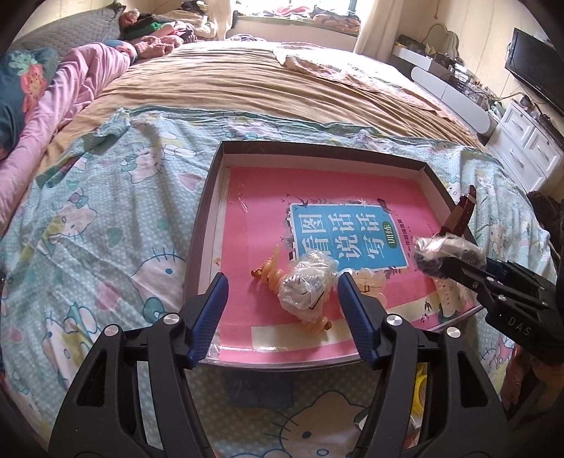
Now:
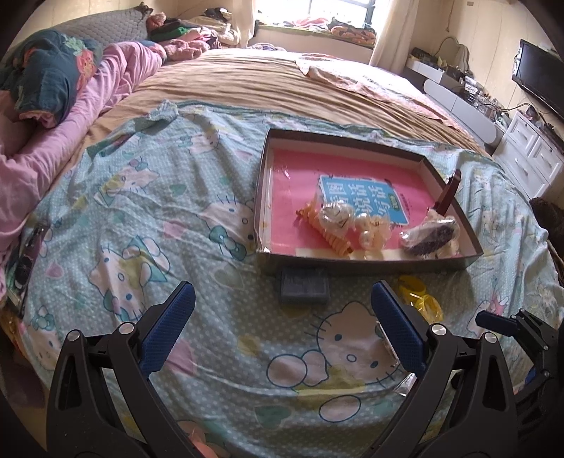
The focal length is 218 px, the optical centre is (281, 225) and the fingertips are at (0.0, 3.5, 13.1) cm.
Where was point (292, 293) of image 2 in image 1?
[244, 402]
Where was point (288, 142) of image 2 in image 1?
[248, 158]
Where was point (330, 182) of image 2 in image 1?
[304, 214]
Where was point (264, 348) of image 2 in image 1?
[219, 447]
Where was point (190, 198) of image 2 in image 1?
[125, 250]
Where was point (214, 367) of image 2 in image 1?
out of view
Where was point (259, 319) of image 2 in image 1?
[210, 419]
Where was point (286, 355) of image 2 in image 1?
[244, 454]
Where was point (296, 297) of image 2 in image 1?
[250, 404]
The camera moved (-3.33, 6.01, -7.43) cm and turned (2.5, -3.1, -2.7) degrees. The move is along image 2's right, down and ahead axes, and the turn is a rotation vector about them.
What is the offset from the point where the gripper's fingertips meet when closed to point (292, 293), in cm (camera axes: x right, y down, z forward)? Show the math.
Same point in image 1: (244, 402)
Lens distortion: too large to triangulate
Depth ≈ 17.3 cm
Right of the camera ≈ 0.9 cm
Down from the camera ≈ 5.7 cm
Offset = (right, down, depth) - fingertips = (0.9, 5.7, 17.3) - (0.0, 3.5, 13.1) = (0.9, 2.2, 4.2) cm
Would closing now pinch that exact spot? no
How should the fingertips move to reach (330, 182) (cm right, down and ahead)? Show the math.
Same point in image 1: (304, 214)
Lens distortion: small
Without the rotation = (304, 214) rotated by (-2.5, 3.1, 2.7) degrees = (316, 225)
Parallax in y = 225 - 182 = 43 px
Pixels from centre = 225 - 225 = 0 px
Depth = (focal length × move down - pixels from centre × move ahead) / parallax = (218 × 6.01 - 0 × (-7.43)) / 43 = (1310.18 - 0) / 43 = 1310.18 / 43 = 30.5 cm
Right of the camera ≈ 7.0 cm
Down from the camera ≈ -6.1 cm
Offset = (right, down, depth) - fingertips = (7.0, -6.1, 30.5) - (0.0, 3.5, 13.1) = (7.0, -9.6, 17.4) cm
Would closing now pinch that exact spot? no
